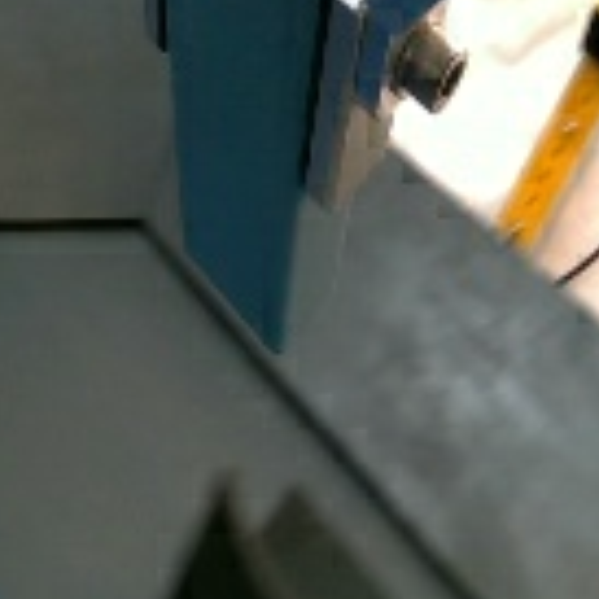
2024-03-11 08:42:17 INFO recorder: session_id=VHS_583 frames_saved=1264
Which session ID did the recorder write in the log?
The session ID in the log is VHS_583.

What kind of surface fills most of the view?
Flat grey surfaces with dark edges

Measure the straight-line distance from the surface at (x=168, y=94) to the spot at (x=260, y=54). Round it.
approximately 54 cm

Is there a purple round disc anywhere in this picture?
No, there isn't one.

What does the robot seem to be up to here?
It isn't clear, but the gripper seems to be close to a blue upright piece standing by a grey surface.

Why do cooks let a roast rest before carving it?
Resting helps the meat hold on to its juices when it's sliced.

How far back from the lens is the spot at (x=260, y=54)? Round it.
approximately 13 cm

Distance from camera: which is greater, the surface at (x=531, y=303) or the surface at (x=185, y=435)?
the surface at (x=531, y=303)

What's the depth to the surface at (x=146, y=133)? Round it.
approximately 61 cm

